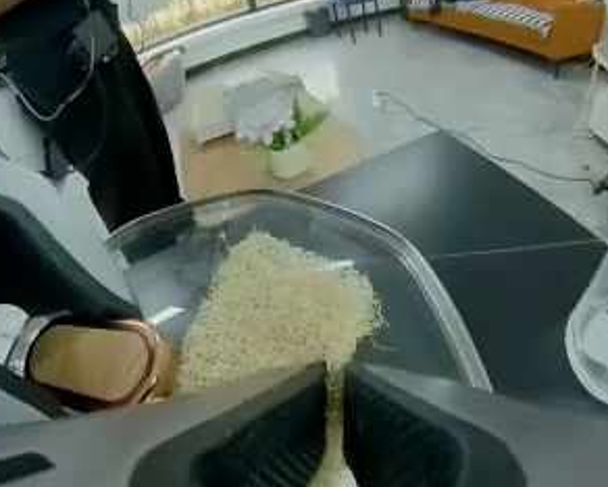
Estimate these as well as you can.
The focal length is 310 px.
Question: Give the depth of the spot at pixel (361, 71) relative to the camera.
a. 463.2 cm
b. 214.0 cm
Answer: b

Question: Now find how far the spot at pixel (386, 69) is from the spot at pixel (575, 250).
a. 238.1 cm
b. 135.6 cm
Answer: a

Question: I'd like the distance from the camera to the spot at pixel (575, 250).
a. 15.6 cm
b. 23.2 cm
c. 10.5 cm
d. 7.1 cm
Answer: a

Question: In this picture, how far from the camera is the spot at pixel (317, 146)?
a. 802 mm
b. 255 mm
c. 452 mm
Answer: a

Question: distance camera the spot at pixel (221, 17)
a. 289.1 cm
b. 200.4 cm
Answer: a

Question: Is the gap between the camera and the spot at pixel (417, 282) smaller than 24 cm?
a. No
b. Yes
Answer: b

